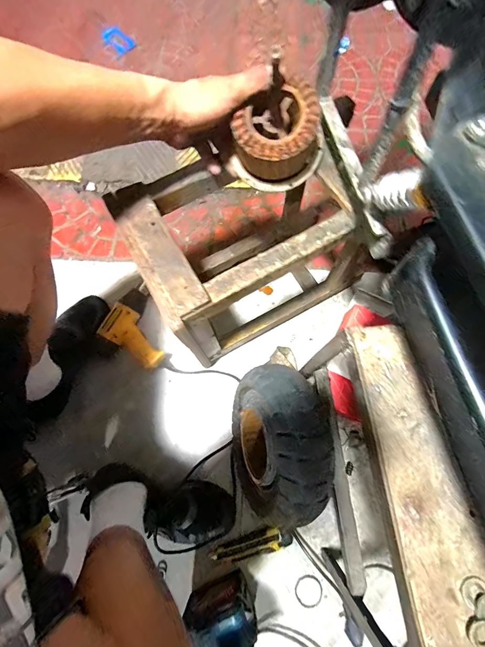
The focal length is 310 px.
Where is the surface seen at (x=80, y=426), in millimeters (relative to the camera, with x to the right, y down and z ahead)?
(-354, 225, 668)

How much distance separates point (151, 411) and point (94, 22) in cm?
160.7

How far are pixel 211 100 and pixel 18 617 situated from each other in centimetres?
49.6

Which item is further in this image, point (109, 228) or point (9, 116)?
point (109, 228)

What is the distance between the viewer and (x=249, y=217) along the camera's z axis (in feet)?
2.694

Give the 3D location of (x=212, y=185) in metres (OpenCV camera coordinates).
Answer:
(-0.046, -0.212, 0.473)

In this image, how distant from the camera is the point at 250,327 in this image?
65.2cm

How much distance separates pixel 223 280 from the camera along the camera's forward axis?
399mm

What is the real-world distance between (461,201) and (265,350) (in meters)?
0.522

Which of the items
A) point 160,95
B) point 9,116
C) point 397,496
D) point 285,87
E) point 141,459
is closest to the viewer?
point 9,116

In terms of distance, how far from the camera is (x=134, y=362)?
697 mm

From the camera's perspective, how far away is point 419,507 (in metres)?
0.285

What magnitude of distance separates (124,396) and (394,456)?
56.7 cm

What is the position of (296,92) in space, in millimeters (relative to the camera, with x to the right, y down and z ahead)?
(64, -273, 363)

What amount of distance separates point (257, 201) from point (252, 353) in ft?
1.409

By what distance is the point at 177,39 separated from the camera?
1.105 m

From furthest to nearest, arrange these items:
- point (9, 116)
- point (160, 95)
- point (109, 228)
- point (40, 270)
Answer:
point (109, 228) > point (40, 270) > point (160, 95) > point (9, 116)

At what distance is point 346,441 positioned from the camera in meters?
0.648

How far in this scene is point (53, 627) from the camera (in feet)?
0.791

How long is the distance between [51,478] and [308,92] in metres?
0.787

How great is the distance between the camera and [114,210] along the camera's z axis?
0.421 m

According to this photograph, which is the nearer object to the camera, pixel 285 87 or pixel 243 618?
pixel 285 87

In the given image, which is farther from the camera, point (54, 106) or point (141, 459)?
point (141, 459)
